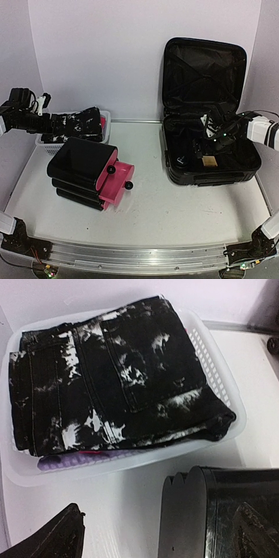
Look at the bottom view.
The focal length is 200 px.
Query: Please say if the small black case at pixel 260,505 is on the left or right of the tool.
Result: right
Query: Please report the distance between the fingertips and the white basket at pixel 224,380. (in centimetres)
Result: 25.9cm
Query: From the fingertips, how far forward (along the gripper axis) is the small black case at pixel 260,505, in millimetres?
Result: 41mm
